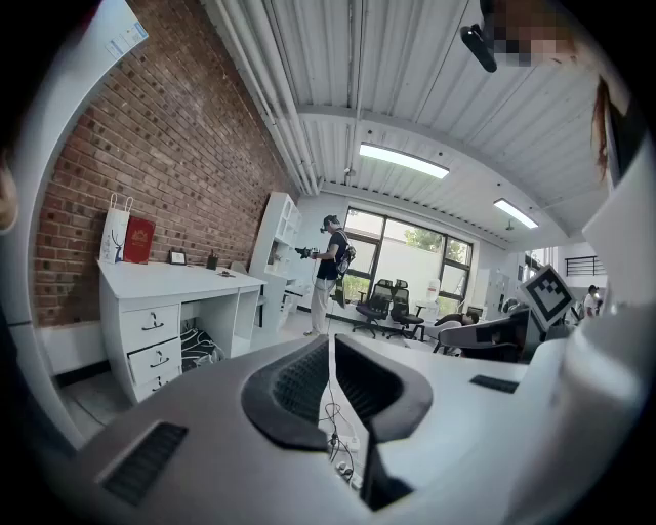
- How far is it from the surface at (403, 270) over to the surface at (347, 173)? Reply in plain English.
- In the real scene, the surface at (403, 270) and the surface at (347, 173) are separated by 2.43 m, point to point.
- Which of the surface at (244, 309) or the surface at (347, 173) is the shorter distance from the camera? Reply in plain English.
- Comparing the surface at (244, 309) with the surface at (347, 173), the nearer to the camera is the surface at (244, 309).
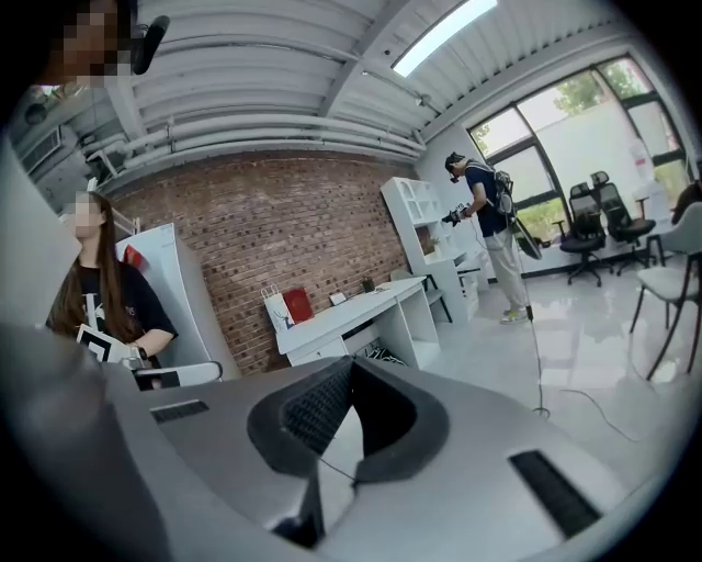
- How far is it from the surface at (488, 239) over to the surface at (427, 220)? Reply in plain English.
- In the real scene, the surface at (488, 239) and the surface at (427, 220) are separated by 0.96 m, point to point.
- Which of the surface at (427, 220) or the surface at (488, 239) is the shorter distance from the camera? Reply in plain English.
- Comparing the surface at (427, 220) with the surface at (488, 239), the nearer to the camera is the surface at (488, 239).
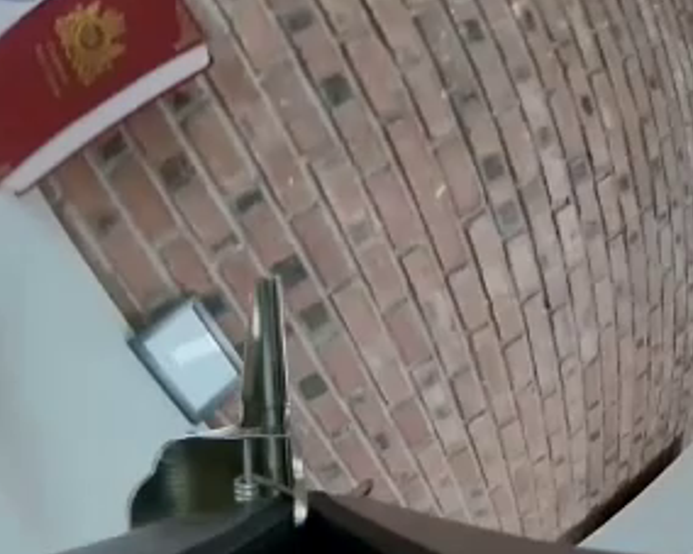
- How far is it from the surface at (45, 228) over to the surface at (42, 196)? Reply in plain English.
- In the real scene, the surface at (45, 228) and the surface at (42, 196) are separated by 0.06 m, point to point.
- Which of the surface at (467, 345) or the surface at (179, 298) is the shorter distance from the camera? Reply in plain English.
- Comparing the surface at (467, 345) with the surface at (179, 298), the nearer to the camera is the surface at (179, 298).
